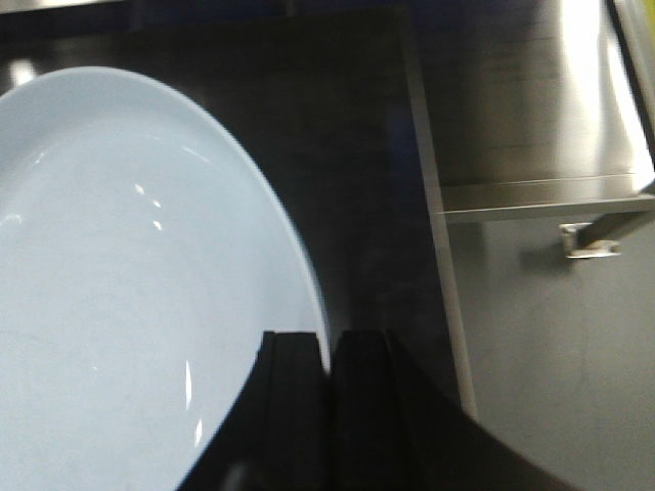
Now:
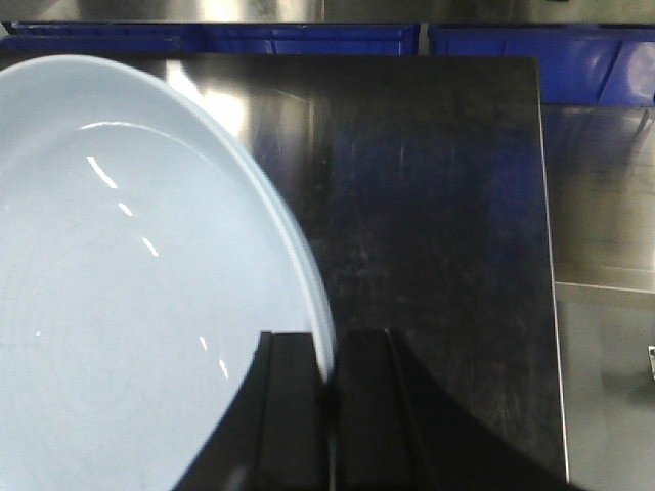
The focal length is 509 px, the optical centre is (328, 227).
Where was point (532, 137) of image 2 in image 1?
[413, 173]
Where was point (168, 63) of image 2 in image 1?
out of view
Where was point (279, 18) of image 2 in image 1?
out of view
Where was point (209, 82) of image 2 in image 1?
out of view
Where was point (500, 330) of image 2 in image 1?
out of view
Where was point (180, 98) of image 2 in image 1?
moved
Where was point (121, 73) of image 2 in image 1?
moved
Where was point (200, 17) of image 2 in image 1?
out of view
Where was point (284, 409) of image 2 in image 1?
on the gripper
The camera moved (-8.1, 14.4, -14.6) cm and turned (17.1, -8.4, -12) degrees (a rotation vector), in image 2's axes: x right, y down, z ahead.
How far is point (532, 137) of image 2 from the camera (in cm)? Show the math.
Same point in image 1: (413, 173)
Lens distortion: small
With the camera's turn undone = (413, 173) rotated by (-17.1, 8.4, 12) degrees = (488, 355)
Parallax in y = 355 - 137 = 218 px
Pixels from centre = 355 - 227 = 128 px
Depth = (focal length × move down - pixels from centre × move ahead) / parallax = (509 × 14.4 - 128 × (-14.6)) / 218 = (7329.6 - (-1868.8)) / 218 = 9198.4 / 218 = 42.2 cm
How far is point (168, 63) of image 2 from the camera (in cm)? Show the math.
Same point in image 1: out of view, so can't triangulate
Depth ≈ 57.2 cm
